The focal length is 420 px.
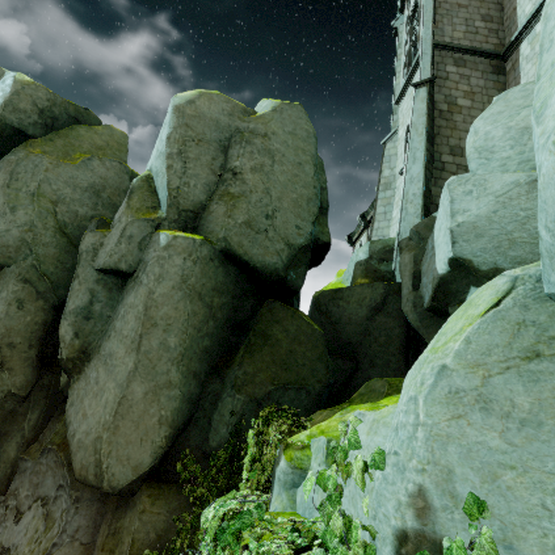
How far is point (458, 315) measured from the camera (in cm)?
335

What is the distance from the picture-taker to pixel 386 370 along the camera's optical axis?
11523mm

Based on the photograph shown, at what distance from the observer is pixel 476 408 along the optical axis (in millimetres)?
2710

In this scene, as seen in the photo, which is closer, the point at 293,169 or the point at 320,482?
the point at 320,482

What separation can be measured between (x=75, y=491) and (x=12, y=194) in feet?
20.9

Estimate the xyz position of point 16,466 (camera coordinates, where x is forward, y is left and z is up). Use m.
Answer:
(9.88, 5.46, -3.88)

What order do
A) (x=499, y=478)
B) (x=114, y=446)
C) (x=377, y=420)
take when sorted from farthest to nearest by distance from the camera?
(x=114, y=446) > (x=377, y=420) > (x=499, y=478)

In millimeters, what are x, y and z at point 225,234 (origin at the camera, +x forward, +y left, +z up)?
(8956, 1085, 968)

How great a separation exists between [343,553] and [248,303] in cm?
715

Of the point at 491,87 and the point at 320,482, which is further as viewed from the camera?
the point at 491,87

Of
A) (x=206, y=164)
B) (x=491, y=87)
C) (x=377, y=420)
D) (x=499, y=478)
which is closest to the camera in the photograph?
(x=499, y=478)

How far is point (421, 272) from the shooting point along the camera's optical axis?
10.1 metres

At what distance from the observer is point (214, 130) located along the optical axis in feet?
32.7

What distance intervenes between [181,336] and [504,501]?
6.66 meters

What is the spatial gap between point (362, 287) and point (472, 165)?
4947 mm

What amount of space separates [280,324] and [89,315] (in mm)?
3959

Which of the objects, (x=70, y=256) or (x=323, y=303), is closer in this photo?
(x=70, y=256)

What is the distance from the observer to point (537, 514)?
2.33m

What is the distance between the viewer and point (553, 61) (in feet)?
8.68

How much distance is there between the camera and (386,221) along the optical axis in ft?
57.4

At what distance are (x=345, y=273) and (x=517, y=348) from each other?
11.6 m

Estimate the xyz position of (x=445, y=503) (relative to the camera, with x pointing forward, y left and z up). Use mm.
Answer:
(2651, -1025, -1341)

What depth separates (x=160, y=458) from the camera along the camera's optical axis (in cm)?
838
